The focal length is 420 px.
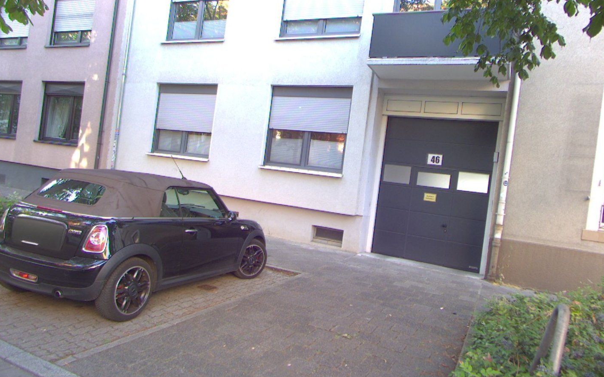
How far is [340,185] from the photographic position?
363 inches

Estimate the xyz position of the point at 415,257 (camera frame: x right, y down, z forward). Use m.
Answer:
(2.49, 1.45, 9.09)

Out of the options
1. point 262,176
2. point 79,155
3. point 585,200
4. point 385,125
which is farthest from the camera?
point 79,155

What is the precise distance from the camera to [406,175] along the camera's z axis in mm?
9338

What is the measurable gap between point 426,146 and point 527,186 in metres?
2.24

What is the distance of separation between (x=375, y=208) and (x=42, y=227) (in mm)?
6794

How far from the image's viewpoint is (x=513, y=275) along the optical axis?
7597 millimetres

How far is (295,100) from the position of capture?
9988mm

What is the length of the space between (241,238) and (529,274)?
5.26 metres

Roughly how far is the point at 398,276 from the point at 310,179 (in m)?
3.12

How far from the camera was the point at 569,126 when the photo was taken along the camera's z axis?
24.1 feet

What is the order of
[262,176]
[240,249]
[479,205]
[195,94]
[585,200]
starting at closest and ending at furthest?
[240,249]
[585,200]
[479,205]
[262,176]
[195,94]

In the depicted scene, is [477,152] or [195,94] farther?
[195,94]

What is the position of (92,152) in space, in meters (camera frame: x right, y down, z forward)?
(-6.24, -1.03, 12.90)

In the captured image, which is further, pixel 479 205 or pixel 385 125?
pixel 385 125

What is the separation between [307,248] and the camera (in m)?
9.30

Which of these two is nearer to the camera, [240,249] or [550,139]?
[240,249]

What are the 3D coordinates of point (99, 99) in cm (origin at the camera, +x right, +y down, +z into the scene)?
(-606, -258, 1292)

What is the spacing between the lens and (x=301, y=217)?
9.80m

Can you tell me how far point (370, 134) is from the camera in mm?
9062

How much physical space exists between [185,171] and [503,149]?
25.1 ft

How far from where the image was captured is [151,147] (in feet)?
39.2

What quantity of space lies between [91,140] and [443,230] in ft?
34.4
